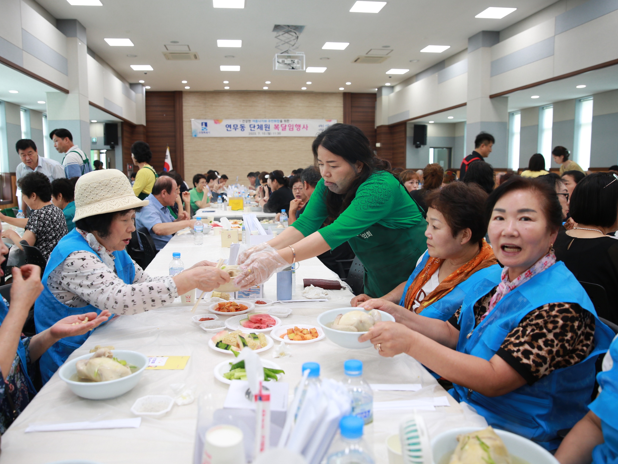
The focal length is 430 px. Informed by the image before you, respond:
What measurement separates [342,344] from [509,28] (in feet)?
30.2

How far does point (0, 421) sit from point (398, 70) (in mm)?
11910

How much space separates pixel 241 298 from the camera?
214 centimetres

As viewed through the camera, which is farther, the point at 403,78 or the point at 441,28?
the point at 403,78

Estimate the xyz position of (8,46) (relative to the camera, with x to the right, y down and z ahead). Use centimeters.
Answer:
(-420, -259, 605)

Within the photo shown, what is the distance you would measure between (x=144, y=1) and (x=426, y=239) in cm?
676

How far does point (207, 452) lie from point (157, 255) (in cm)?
304

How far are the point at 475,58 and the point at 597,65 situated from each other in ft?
9.29

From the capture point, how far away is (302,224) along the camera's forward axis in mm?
2405

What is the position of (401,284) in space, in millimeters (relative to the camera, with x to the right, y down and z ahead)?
(472, 269, 2178)

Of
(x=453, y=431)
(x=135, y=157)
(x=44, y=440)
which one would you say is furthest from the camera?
(x=135, y=157)

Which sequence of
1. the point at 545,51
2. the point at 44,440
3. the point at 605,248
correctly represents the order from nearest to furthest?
the point at 44,440
the point at 605,248
the point at 545,51

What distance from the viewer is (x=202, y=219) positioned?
5.48 metres

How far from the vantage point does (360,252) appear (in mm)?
2271

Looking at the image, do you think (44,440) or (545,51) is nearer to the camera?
(44,440)

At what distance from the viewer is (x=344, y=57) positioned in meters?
10.1

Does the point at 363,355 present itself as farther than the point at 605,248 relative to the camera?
No

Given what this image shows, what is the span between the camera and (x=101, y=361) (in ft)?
3.82

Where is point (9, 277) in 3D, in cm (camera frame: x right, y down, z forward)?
(-198, 30, 287)

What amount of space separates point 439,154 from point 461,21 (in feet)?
24.1

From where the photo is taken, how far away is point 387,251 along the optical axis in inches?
86.7

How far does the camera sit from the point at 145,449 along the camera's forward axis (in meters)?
0.95

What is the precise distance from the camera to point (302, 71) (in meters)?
10.5
